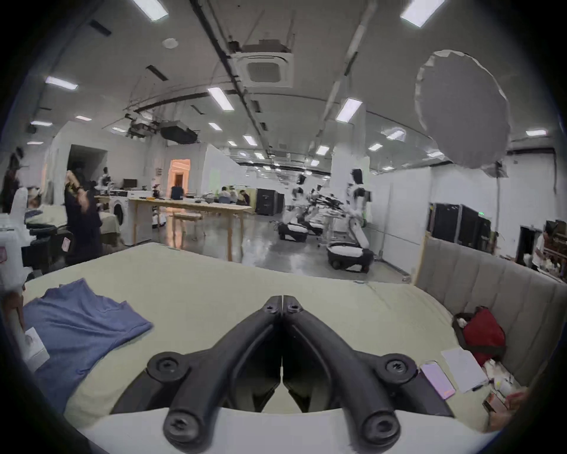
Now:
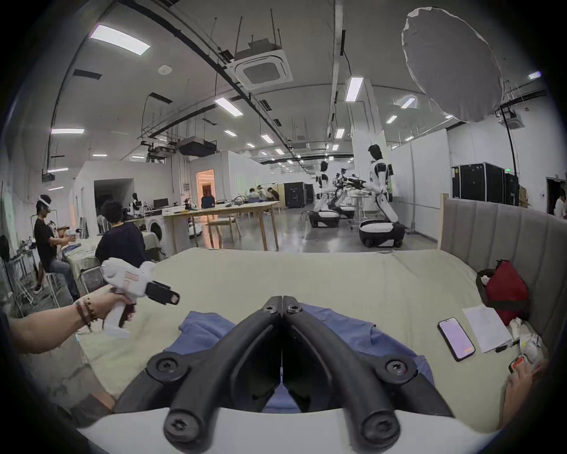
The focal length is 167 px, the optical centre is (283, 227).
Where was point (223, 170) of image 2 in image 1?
[199, 163]
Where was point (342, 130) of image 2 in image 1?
[325, 148]
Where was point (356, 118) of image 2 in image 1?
[341, 139]
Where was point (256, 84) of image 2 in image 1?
[254, 82]
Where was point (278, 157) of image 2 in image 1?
[256, 161]
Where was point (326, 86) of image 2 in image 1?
[320, 101]
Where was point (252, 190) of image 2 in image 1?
[224, 188]
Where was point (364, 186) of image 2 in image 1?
[340, 208]
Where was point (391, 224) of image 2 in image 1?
[361, 250]
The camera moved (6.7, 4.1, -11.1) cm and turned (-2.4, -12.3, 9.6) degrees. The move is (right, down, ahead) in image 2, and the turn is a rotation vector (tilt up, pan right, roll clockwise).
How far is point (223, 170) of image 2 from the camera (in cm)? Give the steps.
Same point in image 1: (199, 163)
Lens distortion: too large to triangulate
Depth ~ 688.2 cm
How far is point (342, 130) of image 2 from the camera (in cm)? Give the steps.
Same point in image 1: (325, 148)
Lens distortion: too large to triangulate
Depth ~ 595.3 cm
